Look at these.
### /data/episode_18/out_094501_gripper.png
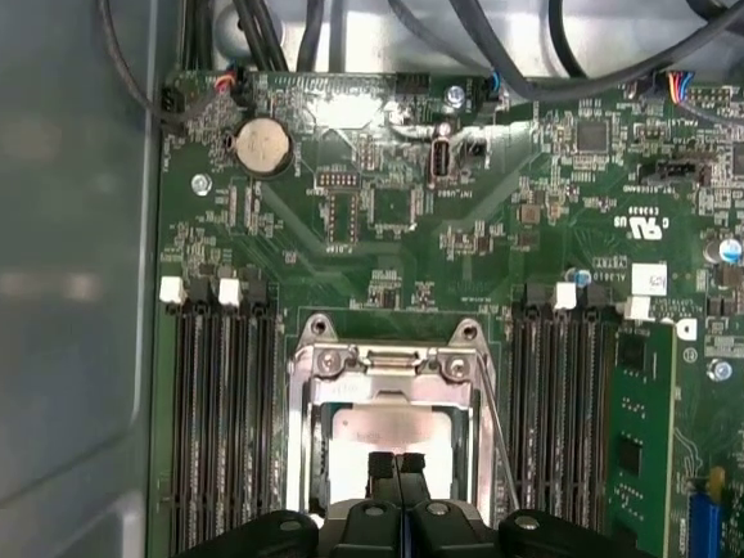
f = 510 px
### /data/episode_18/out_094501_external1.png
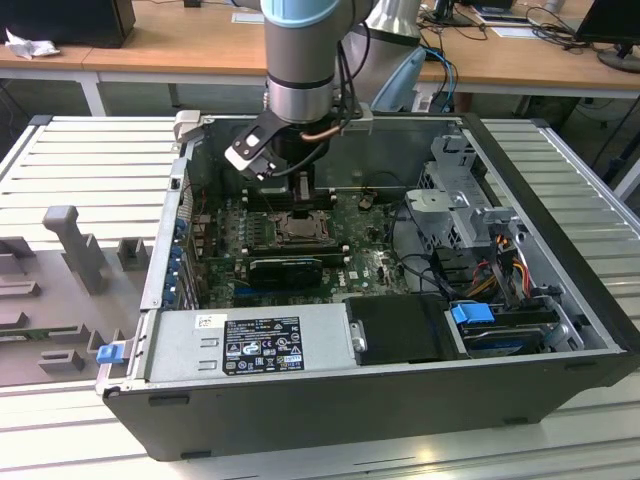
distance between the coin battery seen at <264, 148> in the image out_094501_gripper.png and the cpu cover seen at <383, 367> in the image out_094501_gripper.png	90mm.
